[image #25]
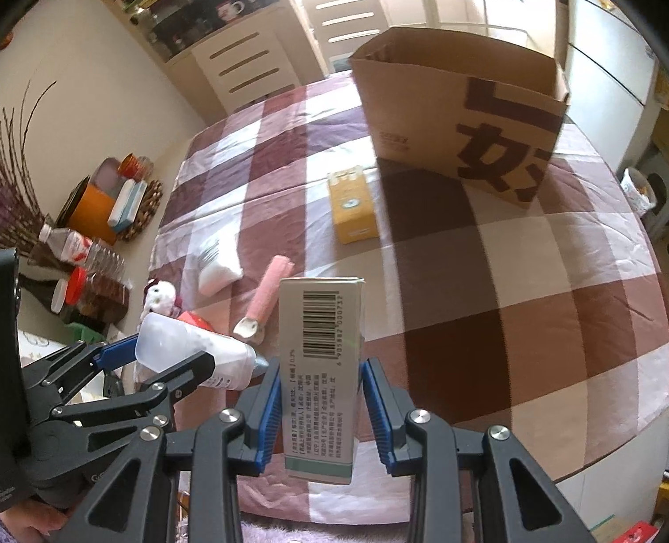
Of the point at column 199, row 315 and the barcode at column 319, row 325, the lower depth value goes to the barcode at column 319, row 325.
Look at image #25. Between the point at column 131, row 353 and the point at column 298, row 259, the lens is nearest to the point at column 131, row 353.
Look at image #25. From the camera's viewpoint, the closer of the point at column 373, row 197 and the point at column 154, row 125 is the point at column 373, row 197.
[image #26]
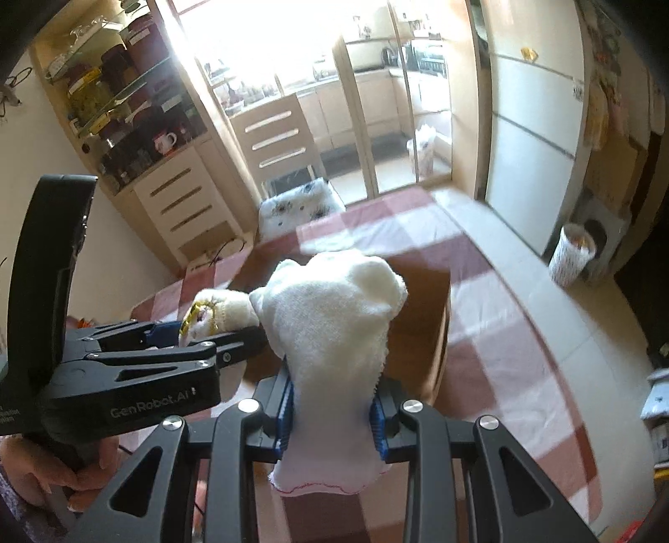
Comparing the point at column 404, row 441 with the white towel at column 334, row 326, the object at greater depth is the white towel at column 334, row 326.
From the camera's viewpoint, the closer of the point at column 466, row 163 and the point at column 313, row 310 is the point at column 313, row 310.
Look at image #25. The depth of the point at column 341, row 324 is 4 inches.
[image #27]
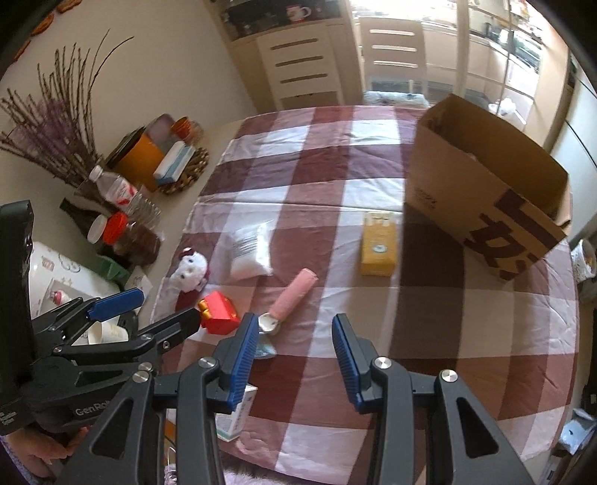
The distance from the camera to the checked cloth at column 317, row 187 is 16 inches.
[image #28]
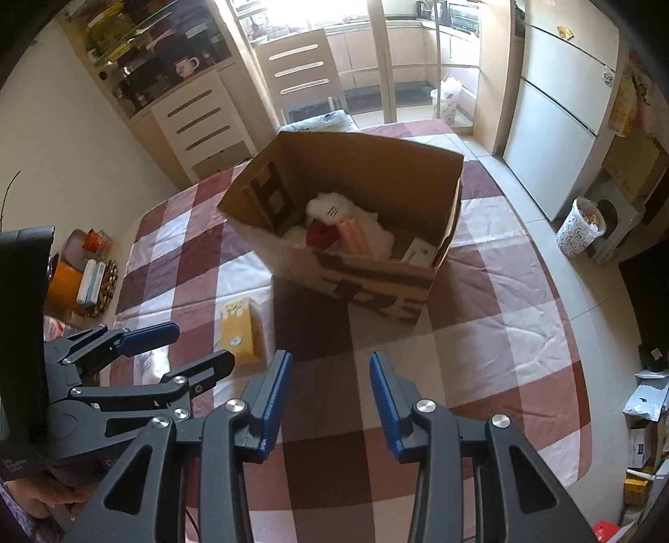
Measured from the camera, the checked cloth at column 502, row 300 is 12 inches away.
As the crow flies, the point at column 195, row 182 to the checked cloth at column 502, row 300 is 54 inches.
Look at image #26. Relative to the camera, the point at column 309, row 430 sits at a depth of 4 inches.
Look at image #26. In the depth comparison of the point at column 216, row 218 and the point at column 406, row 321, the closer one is the point at column 406, row 321.
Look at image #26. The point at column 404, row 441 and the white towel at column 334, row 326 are 2 inches apart.
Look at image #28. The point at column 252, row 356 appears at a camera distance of 12 inches.
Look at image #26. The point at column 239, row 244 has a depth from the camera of 44 inches.
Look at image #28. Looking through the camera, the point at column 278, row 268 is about 13 inches away.
